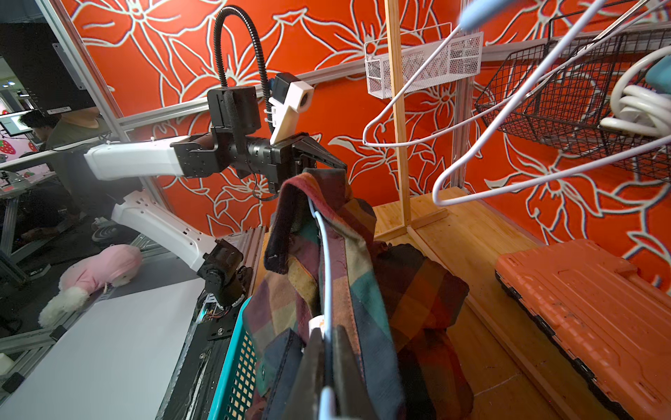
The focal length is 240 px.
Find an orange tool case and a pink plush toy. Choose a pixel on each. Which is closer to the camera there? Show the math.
Orange tool case: pixel (602, 314), depth ≈ 35.4 cm
Pink plush toy: pixel (110, 267), depth ≈ 70.3 cm
Comparison: 35.4 < 70.3
Closer to the camera: orange tool case
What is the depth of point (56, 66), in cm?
66.0
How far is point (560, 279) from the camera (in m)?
0.413
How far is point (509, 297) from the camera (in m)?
0.463
